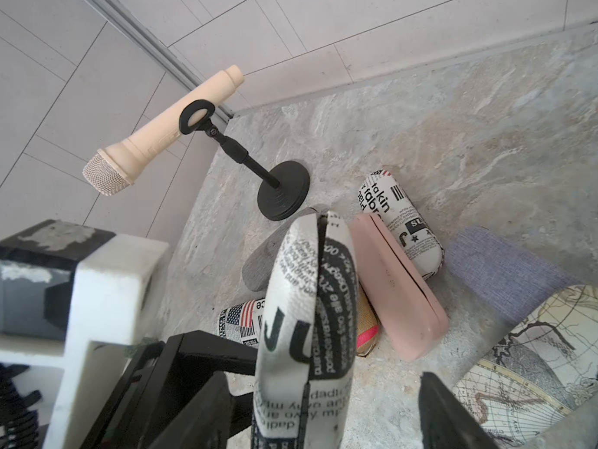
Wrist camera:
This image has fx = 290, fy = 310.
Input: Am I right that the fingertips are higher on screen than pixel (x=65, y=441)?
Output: yes
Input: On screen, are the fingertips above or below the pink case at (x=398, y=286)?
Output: below
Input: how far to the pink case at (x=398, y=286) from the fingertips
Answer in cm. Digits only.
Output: 23.6
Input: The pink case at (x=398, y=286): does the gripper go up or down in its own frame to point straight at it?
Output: down
